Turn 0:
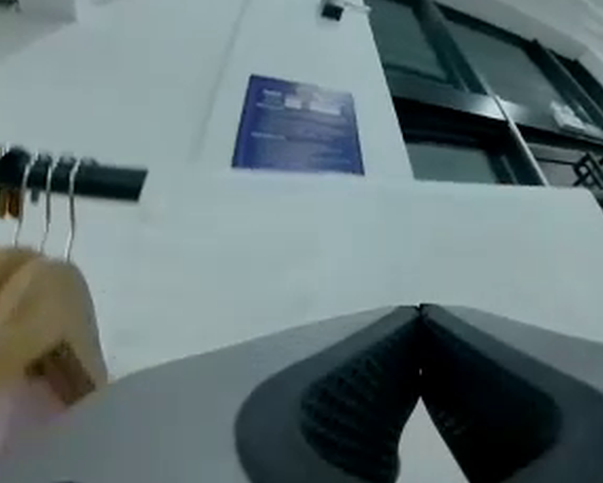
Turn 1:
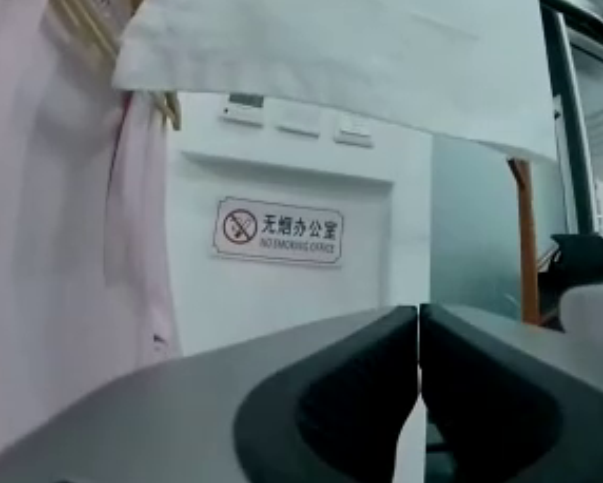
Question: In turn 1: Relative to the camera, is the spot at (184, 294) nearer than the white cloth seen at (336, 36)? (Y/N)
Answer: N

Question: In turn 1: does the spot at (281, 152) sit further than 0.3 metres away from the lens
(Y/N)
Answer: Y

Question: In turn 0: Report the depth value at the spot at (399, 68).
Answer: It's 1.84 metres away.

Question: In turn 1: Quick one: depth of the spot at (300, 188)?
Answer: 0.66 metres from the camera.

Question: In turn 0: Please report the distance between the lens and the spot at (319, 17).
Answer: It's 1.08 metres away.

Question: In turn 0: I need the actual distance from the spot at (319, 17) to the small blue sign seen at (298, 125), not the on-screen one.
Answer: Roughly 0.66 metres in a straight line.

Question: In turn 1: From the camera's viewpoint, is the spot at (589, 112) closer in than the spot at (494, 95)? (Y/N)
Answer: N

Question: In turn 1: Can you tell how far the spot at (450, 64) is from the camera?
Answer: Around 0.23 metres.

